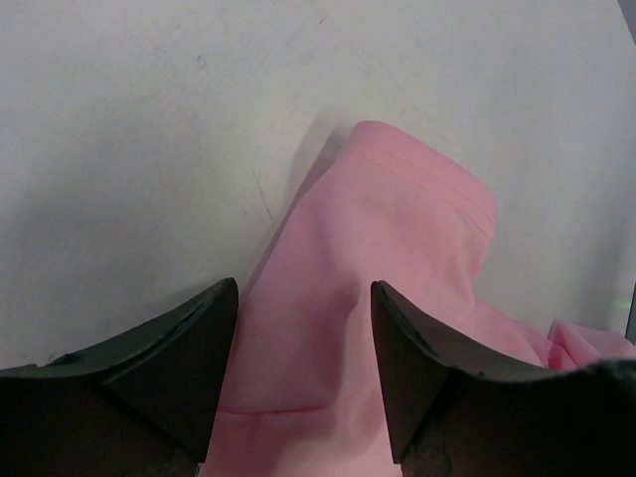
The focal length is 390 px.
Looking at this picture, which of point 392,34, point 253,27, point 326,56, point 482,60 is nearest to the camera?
point 253,27

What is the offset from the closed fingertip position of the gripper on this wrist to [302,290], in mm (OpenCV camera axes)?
(0, 2, 8)

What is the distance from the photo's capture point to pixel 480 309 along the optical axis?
233 millimetres

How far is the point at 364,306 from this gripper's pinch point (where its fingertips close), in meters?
0.030

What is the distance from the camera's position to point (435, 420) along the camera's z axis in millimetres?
70

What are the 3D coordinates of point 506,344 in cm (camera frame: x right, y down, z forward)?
(11.4, 6.0, 23.2)

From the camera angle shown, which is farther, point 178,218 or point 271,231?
point 271,231

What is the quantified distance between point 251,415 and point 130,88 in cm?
12.4

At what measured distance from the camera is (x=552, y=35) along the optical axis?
1.034 feet

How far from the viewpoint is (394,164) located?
0.549 ft

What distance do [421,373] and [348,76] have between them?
0.510ft

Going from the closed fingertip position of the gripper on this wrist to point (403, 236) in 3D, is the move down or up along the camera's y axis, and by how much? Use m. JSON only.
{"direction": "up", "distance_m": 0.020}

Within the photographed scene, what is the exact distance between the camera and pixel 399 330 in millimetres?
98

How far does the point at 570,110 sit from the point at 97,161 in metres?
0.363

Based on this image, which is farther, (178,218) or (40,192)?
(178,218)

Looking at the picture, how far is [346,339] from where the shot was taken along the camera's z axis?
6.24 inches

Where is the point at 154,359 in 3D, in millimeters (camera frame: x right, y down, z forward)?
(-32, 23, 78)

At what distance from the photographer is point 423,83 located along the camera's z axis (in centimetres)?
22.2

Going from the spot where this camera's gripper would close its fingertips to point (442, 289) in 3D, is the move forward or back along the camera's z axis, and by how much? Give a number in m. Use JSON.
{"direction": "forward", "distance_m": 0.040}

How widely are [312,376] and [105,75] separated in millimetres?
130

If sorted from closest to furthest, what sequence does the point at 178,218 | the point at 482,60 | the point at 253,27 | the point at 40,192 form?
the point at 40,192 < the point at 178,218 < the point at 253,27 < the point at 482,60

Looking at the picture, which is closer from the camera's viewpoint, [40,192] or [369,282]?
[40,192]

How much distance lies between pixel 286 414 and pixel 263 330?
0.033m

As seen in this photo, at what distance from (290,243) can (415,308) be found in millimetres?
62

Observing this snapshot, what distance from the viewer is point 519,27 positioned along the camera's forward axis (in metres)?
0.287

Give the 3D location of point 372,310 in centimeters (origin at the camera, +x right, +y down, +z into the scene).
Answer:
(2.1, 2.5, 14.5)

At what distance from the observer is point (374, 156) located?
0.164 meters
